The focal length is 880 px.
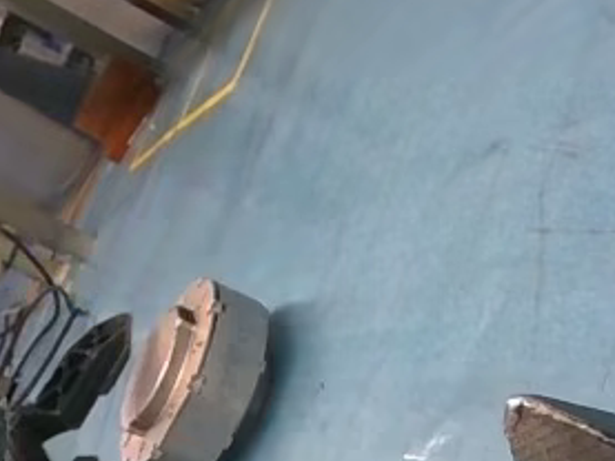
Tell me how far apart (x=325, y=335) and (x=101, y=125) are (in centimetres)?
65.9

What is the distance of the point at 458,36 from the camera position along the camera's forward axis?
39.3 cm

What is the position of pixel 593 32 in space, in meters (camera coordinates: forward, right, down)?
(0.309, 0.091, -0.063)

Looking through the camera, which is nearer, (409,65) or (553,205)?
(553,205)

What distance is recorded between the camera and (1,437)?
0.097m

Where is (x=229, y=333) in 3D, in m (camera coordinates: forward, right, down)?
(0.368, -0.033, 0.044)

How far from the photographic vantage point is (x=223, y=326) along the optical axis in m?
0.368

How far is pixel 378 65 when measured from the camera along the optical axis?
0.456m

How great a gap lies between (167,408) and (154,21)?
25.40 inches

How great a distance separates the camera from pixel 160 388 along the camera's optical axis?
14.53 inches

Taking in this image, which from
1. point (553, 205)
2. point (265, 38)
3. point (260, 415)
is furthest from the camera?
point (265, 38)

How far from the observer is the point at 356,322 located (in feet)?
1.131

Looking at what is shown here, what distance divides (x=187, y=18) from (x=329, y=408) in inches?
26.37

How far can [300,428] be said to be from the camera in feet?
1.120

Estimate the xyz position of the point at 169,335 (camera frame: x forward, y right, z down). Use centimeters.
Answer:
(38.2, -6.1, 4.7)

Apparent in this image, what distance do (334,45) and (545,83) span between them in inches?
9.14

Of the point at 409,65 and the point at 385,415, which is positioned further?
the point at 409,65

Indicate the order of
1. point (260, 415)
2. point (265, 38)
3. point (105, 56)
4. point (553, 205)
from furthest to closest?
point (105, 56) > point (265, 38) > point (260, 415) > point (553, 205)

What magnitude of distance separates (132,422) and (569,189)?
209 mm

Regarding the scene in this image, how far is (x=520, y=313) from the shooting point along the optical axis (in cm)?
26.9

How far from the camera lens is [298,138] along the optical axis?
508 mm

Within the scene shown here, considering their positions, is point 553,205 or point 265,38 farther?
point 265,38

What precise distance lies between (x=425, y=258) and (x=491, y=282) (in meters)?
0.044
